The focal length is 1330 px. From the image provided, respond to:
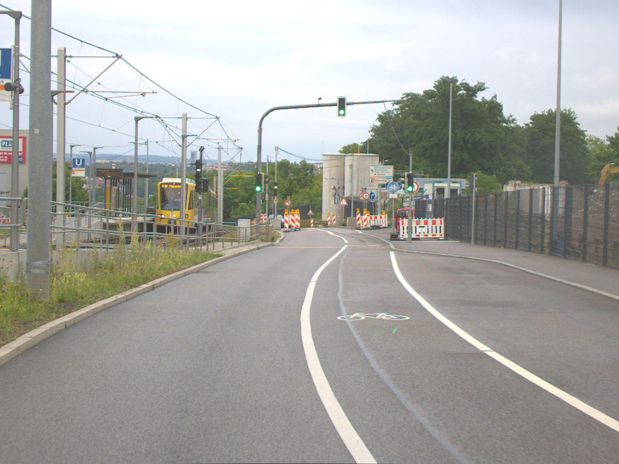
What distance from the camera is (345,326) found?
16.9 m

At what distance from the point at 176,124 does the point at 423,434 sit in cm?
7145

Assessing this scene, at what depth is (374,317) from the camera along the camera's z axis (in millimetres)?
18594

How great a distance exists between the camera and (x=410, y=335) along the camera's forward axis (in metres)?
15.6

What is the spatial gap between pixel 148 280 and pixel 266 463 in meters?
17.5

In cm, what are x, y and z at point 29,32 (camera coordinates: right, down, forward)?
(-480, -340, 2261)

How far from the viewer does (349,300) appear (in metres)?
21.5

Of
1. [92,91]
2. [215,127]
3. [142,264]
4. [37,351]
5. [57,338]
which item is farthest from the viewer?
[215,127]

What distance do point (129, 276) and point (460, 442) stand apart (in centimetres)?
1715

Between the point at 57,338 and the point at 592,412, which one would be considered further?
the point at 57,338

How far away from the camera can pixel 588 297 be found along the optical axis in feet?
72.3

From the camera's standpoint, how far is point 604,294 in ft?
75.5

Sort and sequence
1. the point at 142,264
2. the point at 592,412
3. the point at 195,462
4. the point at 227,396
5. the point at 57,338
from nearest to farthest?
the point at 195,462 < the point at 592,412 < the point at 227,396 < the point at 57,338 < the point at 142,264

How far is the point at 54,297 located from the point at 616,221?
61.0ft

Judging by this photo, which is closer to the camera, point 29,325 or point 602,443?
point 602,443

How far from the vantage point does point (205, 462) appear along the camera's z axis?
790 centimetres

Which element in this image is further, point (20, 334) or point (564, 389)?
point (20, 334)

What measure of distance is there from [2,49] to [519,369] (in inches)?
524

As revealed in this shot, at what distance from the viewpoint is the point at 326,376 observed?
11975 mm

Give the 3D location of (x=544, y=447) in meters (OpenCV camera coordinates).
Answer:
(1.48, 1.35, 8.39)

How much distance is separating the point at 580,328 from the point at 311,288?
8840 mm

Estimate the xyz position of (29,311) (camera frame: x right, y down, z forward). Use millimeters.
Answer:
(-3558, 1001, 16810)

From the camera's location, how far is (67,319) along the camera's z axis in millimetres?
16870
